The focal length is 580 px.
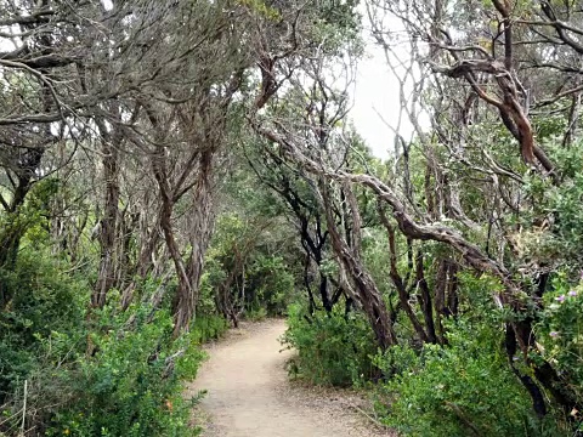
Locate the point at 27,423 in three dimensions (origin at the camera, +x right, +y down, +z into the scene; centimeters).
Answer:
(-225, 174, 495)

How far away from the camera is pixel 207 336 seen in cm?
1872

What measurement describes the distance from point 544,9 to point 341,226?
19.2ft

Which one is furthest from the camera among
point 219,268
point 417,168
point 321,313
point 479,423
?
point 219,268

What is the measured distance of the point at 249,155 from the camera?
11.5 m

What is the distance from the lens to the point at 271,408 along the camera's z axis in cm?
1000

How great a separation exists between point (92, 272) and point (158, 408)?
2798mm

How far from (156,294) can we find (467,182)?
446 centimetres

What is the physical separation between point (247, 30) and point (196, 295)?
394 centimetres

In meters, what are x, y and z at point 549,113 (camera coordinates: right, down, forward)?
(2.65, -1.08, 6.05)

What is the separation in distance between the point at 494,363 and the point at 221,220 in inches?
576

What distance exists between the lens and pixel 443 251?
17.7 ft

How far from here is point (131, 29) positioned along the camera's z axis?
208 inches

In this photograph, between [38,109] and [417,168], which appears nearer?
[38,109]

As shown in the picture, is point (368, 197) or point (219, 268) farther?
point (219, 268)

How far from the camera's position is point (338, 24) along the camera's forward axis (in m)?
9.41

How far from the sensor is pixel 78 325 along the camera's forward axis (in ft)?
20.2

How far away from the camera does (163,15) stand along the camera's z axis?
5528 millimetres

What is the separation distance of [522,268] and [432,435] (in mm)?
2006

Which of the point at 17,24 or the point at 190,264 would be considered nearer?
the point at 17,24

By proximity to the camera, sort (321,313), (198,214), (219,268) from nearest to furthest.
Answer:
1. (198,214)
2. (321,313)
3. (219,268)

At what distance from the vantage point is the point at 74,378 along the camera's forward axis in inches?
204

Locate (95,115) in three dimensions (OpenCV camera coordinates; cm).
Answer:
(-180, -94, 533)
